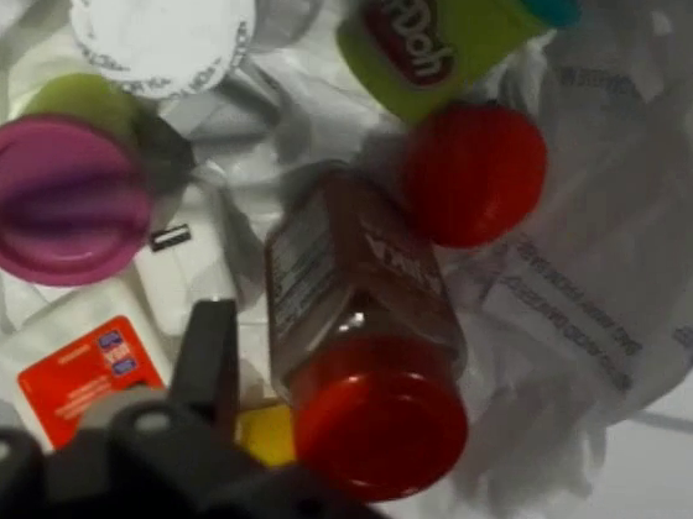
Q: which one is more distant the spot at pixel (256, 477) or the red cap at pixel (381, 430)
A: red cap at pixel (381, 430)
Q: Taking depth into account, what's the distance between the teal-lidded pot at pixel (451, 0) and the red label at pixel (94, 370)? Measure in mm.
A: 159
Q: Which is at a greater distance from the camera, the red label at pixel (94, 370) or the purple-lidded pot at pixel (56, 200)?
A: red label
Q: Distance between the spot at pixel (342, 190) and the white-topped jar at pixel (165, 4) please
Measure in mm.
A: 109
Q: distance from camera to the teal-lidded pot at pixel (451, 0)? Measure in mm.
A: 234
Q: Can you tell how far the spot at pixel (611, 398) is from the camera? Measure in mm.
A: 288
Q: Quick check: how far is the spot at pixel (130, 120) from the purple-lidded pot at pixel (56, 200)? Measure in mm.
A: 36
Q: Check whether the white-topped jar at pixel (165, 4) lies at a greater depth than the spot at pixel (130, 120).
A: no
